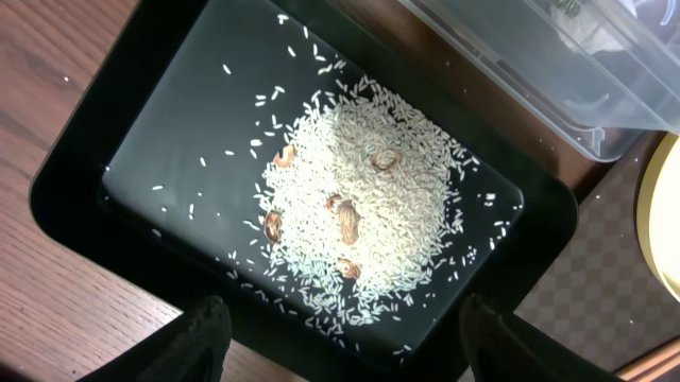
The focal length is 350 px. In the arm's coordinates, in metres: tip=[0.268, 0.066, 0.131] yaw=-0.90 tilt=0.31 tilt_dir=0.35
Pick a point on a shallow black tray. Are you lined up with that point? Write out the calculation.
Shallow black tray: pixel (74, 219)
Going straight down, the gripper lands at: (320, 210)
Offset right in the picture ≈ -0.144 m
Offset up in the picture ≈ -0.001 m
Picture right, in the arm's axes = (cos(yaw), sin(yaw)) = (cos(-0.90), sin(-0.90)) = (0.622, -0.783)
Picture up, in the arm's axes = (-sin(yaw), cos(yaw)) = (0.783, 0.622)
Move = offset right × picture right + offset up × picture up = -0.144 × (0.622, -0.783) + (-0.001) × (0.783, 0.622) = (-0.090, 0.112) m
New position = tip + move = (0.268, 0.066) + (-0.090, 0.112) = (0.178, 0.178) m
Length of the move = √((-0.090)² + 0.112²) = 0.144 m
Lined up (within 0.02 m)? 0.144 ≥ 0.02, so no
